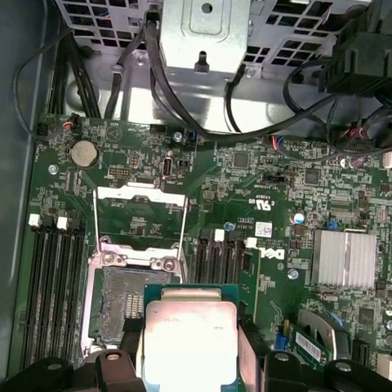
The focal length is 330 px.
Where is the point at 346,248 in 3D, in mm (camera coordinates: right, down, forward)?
(114, 40, 254)

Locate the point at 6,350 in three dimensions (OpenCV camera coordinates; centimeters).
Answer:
(-14.3, 11.7, 23.2)

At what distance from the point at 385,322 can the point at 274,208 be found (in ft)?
0.411

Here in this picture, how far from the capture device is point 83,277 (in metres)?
0.241

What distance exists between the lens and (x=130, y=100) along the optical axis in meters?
0.271

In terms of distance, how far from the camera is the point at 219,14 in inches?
7.16

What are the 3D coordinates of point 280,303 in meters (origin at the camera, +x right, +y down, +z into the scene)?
(0.065, 0.084, 0.256)

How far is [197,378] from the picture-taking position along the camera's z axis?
0.146 metres

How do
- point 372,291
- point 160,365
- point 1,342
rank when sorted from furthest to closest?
1. point 372,291
2. point 1,342
3. point 160,365

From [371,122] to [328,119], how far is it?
0.104 ft

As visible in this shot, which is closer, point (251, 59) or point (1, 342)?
point (1, 342)

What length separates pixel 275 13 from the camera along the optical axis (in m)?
0.210

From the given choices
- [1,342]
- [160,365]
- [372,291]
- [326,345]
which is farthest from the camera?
[372,291]

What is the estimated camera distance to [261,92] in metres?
0.282

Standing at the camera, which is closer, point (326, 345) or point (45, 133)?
point (326, 345)

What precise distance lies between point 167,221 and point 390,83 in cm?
17.1

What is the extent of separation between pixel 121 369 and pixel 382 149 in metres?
0.262

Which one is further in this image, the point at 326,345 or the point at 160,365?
the point at 326,345

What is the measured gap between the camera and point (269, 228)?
0.260 m

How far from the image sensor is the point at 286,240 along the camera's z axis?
260 mm

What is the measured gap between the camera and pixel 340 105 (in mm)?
272

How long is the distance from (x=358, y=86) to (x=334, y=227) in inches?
4.15
